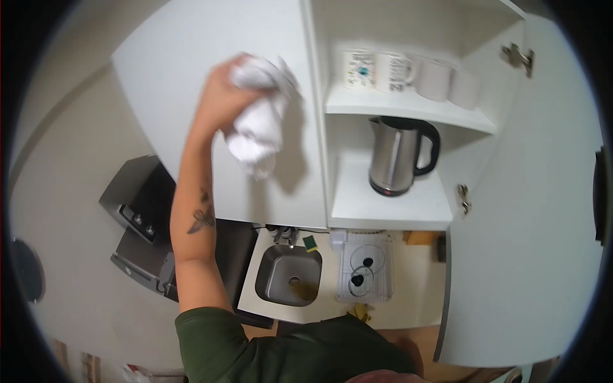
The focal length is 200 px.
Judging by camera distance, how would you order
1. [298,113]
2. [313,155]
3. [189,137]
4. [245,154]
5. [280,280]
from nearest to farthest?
[189,137], [245,154], [298,113], [313,155], [280,280]

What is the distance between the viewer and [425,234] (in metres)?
1.000

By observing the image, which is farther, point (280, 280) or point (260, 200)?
point (280, 280)

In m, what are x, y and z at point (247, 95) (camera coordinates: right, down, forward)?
(-0.070, -0.116, 0.197)

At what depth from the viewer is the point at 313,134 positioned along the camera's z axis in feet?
1.203

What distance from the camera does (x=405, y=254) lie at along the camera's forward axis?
103.9cm

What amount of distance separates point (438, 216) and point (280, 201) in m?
0.527

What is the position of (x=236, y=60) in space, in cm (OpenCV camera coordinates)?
(-8.6, -16.2, 18.2)

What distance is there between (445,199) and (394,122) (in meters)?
0.338

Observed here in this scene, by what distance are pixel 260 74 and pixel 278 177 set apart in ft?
0.948

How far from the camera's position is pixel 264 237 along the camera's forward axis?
1.212m

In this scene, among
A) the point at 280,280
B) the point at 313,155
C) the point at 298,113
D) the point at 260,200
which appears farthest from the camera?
the point at 280,280

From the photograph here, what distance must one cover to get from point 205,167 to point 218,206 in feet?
1.454

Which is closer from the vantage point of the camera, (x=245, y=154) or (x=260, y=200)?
(x=245, y=154)

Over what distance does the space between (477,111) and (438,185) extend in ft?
1.023

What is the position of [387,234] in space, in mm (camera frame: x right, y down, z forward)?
(461, 220, 1071)

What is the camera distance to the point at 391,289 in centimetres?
92.3

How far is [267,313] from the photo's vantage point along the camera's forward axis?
948 mm

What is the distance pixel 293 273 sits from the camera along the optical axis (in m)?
1.270

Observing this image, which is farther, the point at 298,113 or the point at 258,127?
the point at 298,113

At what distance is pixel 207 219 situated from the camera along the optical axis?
266mm

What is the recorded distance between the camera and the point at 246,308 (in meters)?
0.968

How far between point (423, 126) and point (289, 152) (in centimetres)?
36.6
